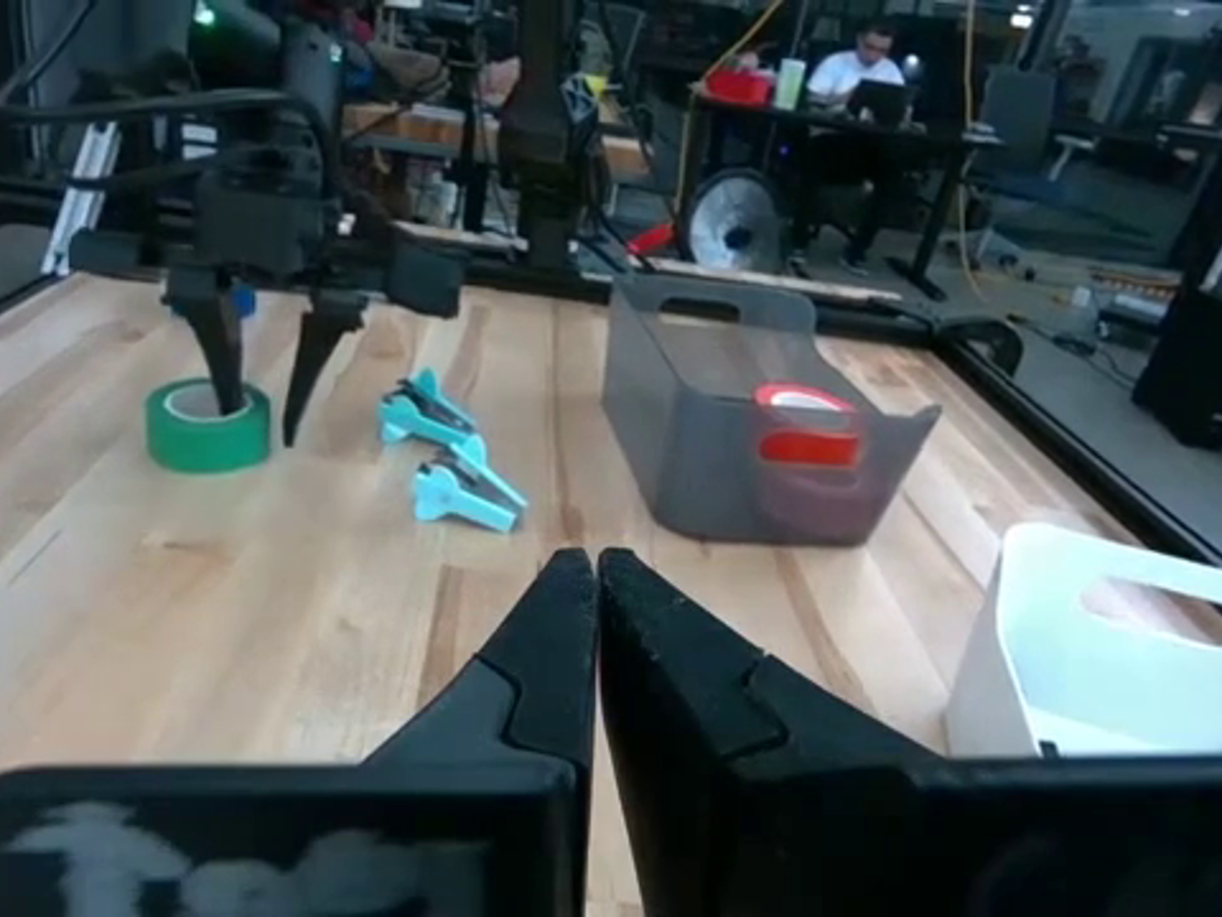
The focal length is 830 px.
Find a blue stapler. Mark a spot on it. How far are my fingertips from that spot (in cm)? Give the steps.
Where the fingertips would meet: pixel (612, 600), depth: about 10.9 cm
Blue stapler: pixel (462, 487), depth: about 41.5 cm
Forward = object depth - fingertip depth = 41.5 - 10.9 = 30.6 cm
Right of the fingertips: about -4.5 cm
Down from the fingertips: about -0.4 cm
Straight-line distance = sqrt(forward^2 + right^2 + down^2) = sqrt(30.6^2 + (-4.5)^2 + (-0.4)^2) = 30.9 cm
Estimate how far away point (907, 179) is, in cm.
343.1
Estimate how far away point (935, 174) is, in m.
3.42
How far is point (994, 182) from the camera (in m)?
3.54
